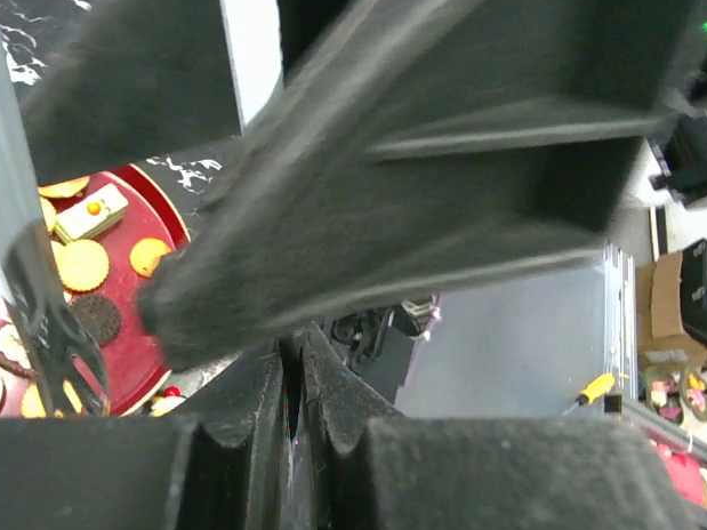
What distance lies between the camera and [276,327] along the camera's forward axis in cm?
6.7

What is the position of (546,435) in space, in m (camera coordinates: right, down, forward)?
(0.013, 0.011, 0.034)

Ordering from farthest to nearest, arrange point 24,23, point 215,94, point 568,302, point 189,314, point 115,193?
1. point 568,302
2. point 24,23
3. point 115,193
4. point 215,94
5. point 189,314

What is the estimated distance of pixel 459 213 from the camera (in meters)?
0.086

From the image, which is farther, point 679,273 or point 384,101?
point 679,273

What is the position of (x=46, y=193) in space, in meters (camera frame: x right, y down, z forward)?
(-0.291, -0.068, 0.438)

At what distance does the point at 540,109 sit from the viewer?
82mm

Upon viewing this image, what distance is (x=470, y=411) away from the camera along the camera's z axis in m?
0.669

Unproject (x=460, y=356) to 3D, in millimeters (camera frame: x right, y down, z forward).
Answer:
(144, 125, 692)

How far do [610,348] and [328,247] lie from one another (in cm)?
93.6

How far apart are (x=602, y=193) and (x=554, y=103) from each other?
0.72 inches

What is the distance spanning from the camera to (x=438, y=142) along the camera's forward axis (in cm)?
7.0

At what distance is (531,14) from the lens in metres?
0.074

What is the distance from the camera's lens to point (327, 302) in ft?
0.238

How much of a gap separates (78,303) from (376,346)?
341mm

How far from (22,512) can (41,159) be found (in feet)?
0.312

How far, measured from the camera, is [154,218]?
0.509m

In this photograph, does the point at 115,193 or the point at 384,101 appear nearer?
the point at 384,101

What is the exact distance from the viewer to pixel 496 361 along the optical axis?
72.7cm

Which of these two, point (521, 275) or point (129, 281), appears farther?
point (129, 281)

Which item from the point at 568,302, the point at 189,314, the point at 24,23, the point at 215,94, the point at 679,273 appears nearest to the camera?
the point at 189,314

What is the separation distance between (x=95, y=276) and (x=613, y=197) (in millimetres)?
456

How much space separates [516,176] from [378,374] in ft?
1.760
